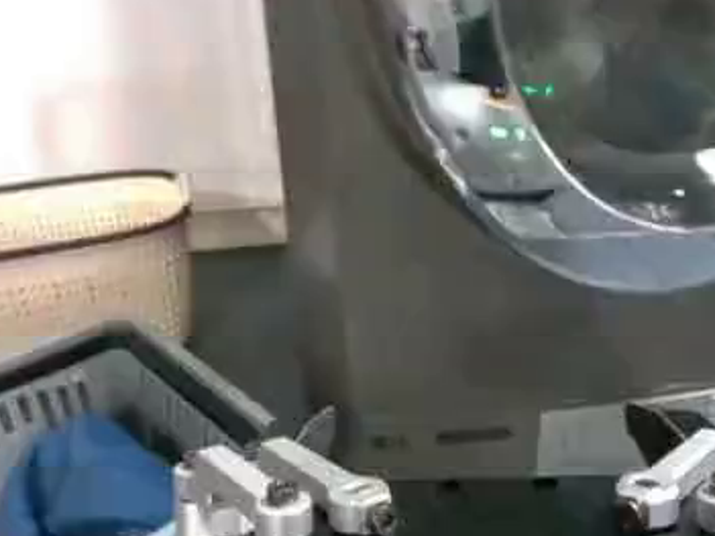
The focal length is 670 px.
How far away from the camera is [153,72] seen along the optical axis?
1.477m

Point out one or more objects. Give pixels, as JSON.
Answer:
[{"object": "door", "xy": [701, 106]}]

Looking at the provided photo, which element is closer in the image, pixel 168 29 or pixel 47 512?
pixel 47 512

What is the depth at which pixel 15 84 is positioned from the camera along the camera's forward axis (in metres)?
1.481

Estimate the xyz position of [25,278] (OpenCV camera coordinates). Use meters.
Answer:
(-0.380, 0.012, 0.844)

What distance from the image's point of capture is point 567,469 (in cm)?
67.6

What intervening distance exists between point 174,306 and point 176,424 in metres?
0.430

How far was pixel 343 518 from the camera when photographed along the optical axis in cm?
15.0

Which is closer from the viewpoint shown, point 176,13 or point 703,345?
point 703,345

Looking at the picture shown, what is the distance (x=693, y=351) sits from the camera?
0.642 metres

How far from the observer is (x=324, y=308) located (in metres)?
0.621

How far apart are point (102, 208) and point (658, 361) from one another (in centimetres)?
108.7

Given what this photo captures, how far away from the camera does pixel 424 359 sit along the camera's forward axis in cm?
61.5

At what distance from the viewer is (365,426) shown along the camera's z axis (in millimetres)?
641

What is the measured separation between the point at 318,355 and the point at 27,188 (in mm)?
963

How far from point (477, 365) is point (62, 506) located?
35.7 cm

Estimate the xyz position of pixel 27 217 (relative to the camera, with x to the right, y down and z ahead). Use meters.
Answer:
(-0.618, -0.097, 1.378)

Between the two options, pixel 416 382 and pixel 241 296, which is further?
pixel 241 296
